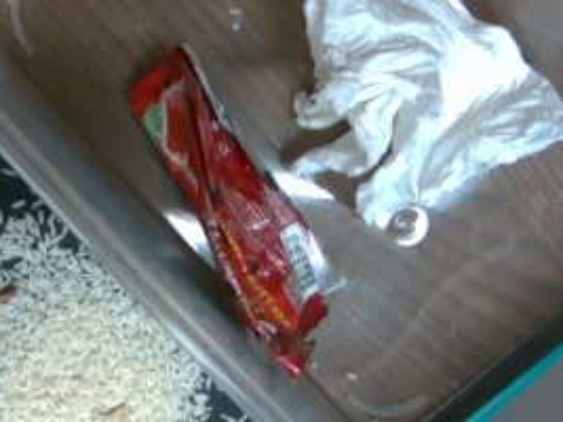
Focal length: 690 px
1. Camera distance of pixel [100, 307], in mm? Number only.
303
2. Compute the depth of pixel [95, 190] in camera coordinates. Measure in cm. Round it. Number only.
25
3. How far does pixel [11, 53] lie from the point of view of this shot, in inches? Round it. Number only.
11
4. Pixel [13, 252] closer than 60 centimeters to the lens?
yes
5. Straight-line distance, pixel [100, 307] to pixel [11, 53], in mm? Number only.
118
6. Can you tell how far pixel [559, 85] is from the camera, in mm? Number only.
321
